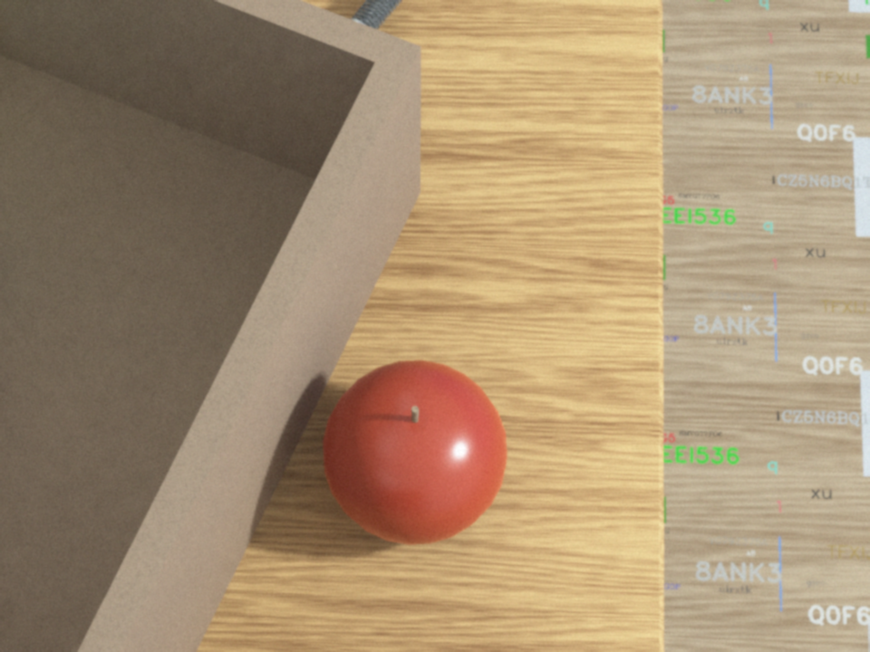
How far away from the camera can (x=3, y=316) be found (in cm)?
121.8

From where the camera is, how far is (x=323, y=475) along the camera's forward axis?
119.5 cm

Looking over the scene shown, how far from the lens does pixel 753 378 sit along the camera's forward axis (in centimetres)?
215.2

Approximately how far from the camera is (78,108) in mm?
1256

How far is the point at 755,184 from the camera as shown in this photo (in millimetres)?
2214

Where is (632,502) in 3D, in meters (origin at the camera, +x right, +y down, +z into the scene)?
(0.076, 0.068, 1.191)

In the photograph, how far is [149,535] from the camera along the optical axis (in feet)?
3.466

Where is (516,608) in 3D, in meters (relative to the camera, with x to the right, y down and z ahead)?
(0.031, 0.107, 1.173)

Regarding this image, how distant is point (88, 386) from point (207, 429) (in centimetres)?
14.5

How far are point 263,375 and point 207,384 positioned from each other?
0.119 metres

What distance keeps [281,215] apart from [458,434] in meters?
0.149

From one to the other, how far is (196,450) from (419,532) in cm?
11.3

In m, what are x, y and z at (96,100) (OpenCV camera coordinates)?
(-0.138, -0.092, 1.258)

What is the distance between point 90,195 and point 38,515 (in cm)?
13.8

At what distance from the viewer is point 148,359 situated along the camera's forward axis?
3.972ft

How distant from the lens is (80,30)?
1213 mm

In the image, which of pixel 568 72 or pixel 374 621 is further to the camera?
pixel 568 72

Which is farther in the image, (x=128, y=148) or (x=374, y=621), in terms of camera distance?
(x=128, y=148)

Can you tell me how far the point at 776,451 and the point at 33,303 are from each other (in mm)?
995

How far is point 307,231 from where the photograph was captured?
3.623 ft
